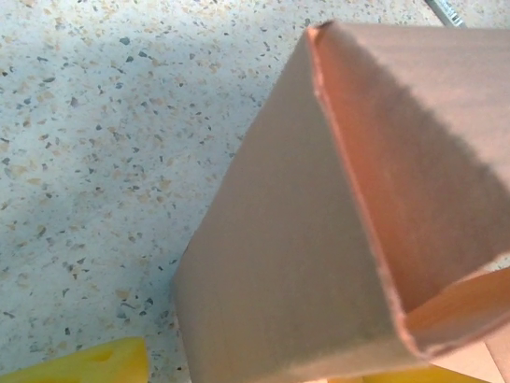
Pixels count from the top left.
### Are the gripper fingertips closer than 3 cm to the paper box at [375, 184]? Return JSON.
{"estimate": false}

